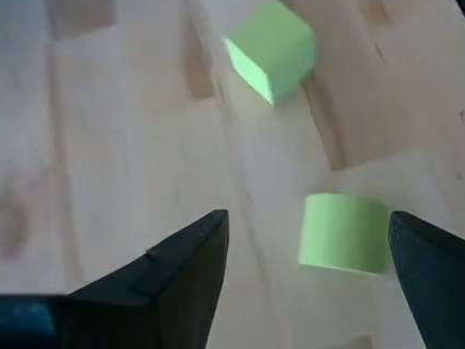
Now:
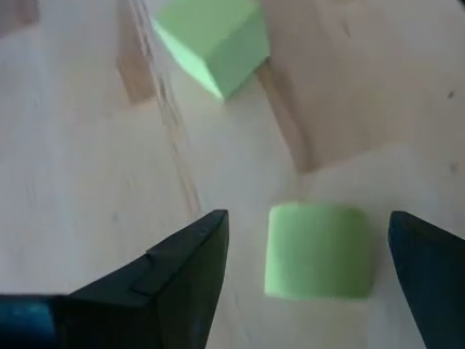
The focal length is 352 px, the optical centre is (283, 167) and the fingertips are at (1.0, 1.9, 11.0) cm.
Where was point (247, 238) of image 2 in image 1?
[285, 220]
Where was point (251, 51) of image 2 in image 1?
[300, 65]
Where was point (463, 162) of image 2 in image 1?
out of view
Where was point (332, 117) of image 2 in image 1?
[362, 125]
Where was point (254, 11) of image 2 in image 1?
[308, 36]
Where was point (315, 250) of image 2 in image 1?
[344, 231]
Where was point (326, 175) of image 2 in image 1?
[353, 173]
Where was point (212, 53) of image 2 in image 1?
[271, 67]
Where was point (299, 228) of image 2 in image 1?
[329, 214]
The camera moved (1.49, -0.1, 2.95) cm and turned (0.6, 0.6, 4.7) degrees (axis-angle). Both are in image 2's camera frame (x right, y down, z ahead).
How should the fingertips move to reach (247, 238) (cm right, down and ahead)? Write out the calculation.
Same point in image 1: (285, 220)
Lens distortion: small
Corrected for the turn = (285, 220) rotated by (-0.6, -0.6, -4.7) degrees = (286, 224)
Disparity in x = 286 − 247 = 39 px
Pixels from centre = 286 − 283 = 3 px
Depth = (focal length × move right − pixels from centre × move ahead) / disparity = (352 × 1.49 − 3 × 2.95) / 39 = (524.48 − 8.85) / 39 = 515.63 / 39 = 13.2 cm
Right of the camera = (x − centre x) × depth / focal length = (247 − 283) × 13.2 / 352 = -1.3 cm
Down from the camera = (y − centre y) × depth / focal length = (238 − 167) × 13.2 / 352 = 2.7 cm
Offset = (right, down, depth) − fingertips = (-1.3, 2.7, 13.2) − (1.0, 1.9, 11.0) = (-2.3, 0.8, 2.2) cm
Is that point where the fingertips would close? no
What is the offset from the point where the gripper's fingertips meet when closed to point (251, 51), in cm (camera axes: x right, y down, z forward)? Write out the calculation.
Same point in image 1: (300, 65)
Lens distortion: small
Corrected for the turn = (300, 65) rotated by (-0.6, -0.6, -4.7) degrees = (288, 68)
Disparity in x = 288 − 251 = 37 px
Pixels from centre = 288 − 283 = 5 px
Depth = (focal length × move right − pixels from centre × move ahead) / disparity = (352 × 1.49 − 5 × 2.95) / 37 = (524.48 − 14.75) / 37 = 509.73 / 37 = 13.8 cm
Right of the camera = (x − centre x) × depth / focal length = (251 − 283) × 13.8 / 352 = -1.3 cm
Down from the camera = (y − centre y) × depth / focal length = (51 − 167) × 13.8 / 352 = -4.5 cm
Offset = (right, down, depth) − fingertips = (-1.3, -4.5, 13.8) − (1.0, 1.9, 11.0) = (-2.3, -6.4, 2.8) cm
Is that point where the fingertips would close? no
